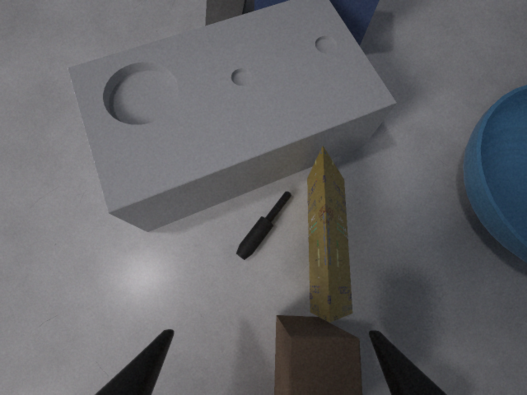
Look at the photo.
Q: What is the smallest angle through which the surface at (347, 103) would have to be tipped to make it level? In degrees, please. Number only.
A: 0
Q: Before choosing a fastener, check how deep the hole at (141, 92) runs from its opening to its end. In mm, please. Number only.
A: 8
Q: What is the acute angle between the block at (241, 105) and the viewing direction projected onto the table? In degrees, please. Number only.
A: 62
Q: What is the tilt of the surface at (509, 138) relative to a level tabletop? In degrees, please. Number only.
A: 34
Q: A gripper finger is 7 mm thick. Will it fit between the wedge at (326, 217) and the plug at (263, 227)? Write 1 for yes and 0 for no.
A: 1
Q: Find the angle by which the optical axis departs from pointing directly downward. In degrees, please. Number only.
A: 17
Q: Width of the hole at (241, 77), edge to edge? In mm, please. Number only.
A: 15
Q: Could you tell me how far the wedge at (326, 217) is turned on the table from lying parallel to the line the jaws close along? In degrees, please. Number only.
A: 88
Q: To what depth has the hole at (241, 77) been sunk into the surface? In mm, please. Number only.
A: 3
